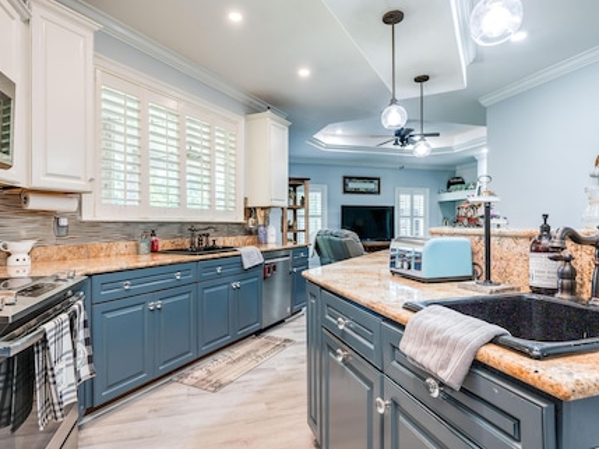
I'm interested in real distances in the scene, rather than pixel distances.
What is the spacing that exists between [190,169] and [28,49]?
5.47 feet

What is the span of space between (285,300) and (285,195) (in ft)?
4.44

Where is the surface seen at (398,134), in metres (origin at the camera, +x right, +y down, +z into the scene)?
(1.34, -1.22, 4.97)

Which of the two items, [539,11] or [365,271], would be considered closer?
[365,271]

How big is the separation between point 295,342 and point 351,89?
9.51 ft

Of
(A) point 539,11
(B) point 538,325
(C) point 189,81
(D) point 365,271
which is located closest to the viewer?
(B) point 538,325

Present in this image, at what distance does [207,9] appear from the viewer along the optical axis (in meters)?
2.66

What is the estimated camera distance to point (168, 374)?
110 inches

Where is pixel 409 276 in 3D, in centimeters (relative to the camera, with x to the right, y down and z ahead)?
(52, 25, 175)

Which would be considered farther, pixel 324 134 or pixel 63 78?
pixel 324 134

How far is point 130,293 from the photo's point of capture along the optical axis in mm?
2361

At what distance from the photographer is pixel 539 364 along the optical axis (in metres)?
0.70

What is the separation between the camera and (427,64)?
11.0 ft

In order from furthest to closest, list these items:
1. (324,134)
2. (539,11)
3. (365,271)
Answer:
1. (324,134)
2. (539,11)
3. (365,271)

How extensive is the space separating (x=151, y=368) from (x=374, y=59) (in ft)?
10.0

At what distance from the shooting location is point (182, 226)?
3652mm

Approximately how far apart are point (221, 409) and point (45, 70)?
233 centimetres

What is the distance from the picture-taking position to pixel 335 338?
1.59 metres

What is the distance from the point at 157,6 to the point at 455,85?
117 inches

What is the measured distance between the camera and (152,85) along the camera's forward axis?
3.17m

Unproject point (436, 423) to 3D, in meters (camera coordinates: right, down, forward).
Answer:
(0.35, 0.51, 0.94)

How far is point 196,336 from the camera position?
292cm

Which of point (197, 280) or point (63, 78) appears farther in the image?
point (197, 280)
